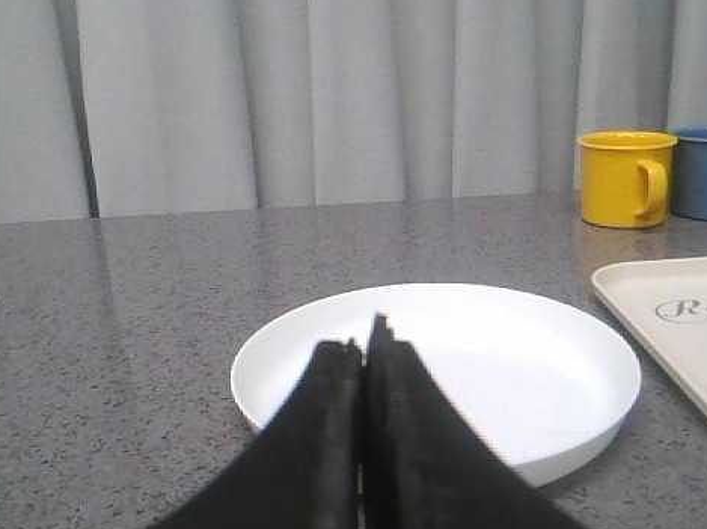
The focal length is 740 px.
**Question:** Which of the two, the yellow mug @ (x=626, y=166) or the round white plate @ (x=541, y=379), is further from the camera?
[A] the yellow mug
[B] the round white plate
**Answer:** [A]

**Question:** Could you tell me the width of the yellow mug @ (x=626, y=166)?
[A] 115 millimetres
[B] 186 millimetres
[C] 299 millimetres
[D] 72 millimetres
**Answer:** [D]

